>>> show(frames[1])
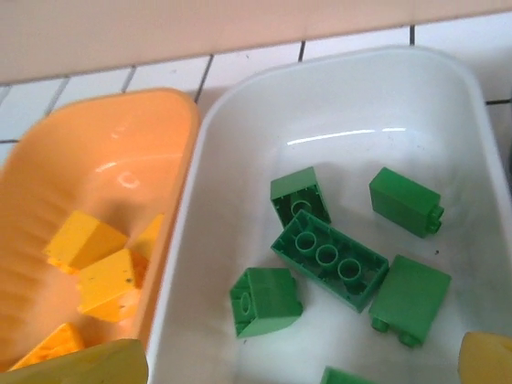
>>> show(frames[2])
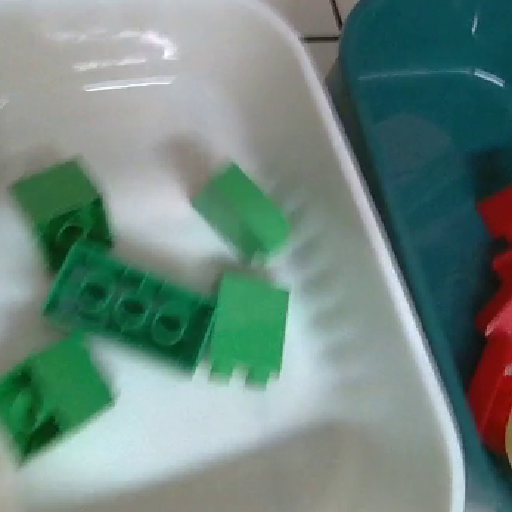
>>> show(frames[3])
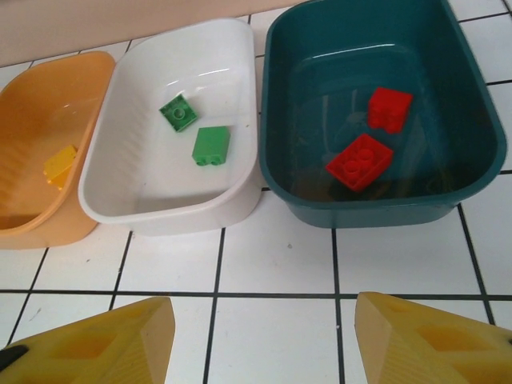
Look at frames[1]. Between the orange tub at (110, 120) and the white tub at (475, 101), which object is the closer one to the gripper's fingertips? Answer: The white tub.
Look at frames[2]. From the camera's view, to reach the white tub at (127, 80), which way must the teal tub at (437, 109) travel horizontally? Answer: Left.
